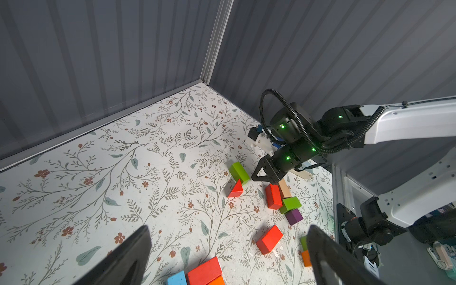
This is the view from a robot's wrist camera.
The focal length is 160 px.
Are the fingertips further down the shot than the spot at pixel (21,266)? nope
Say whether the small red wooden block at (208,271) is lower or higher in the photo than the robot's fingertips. lower
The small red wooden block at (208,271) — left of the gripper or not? yep
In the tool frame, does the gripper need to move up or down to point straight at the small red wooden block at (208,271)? down
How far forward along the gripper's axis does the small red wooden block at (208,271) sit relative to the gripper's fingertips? around 3.7 inches
